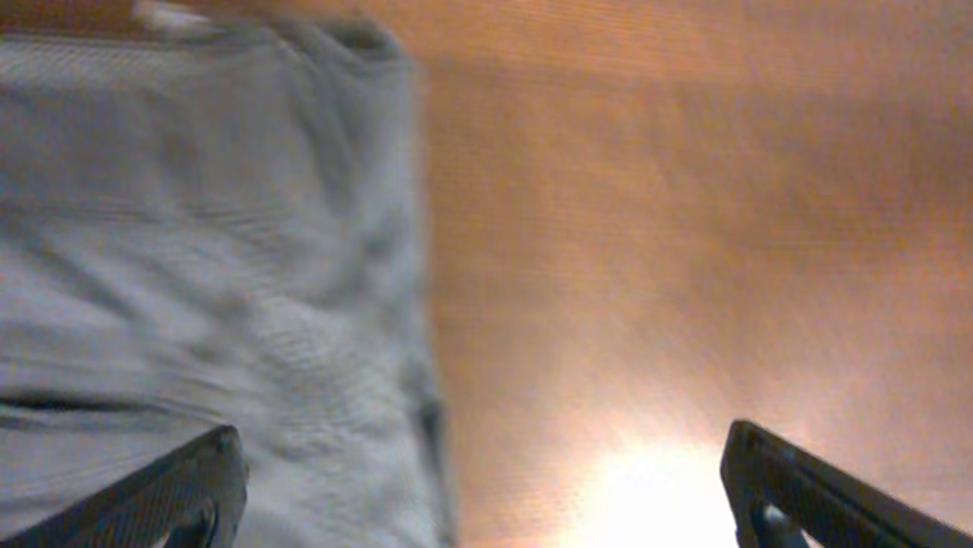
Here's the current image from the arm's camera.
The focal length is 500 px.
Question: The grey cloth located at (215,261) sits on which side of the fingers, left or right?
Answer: left

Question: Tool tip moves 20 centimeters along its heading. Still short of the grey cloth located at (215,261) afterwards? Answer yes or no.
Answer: no

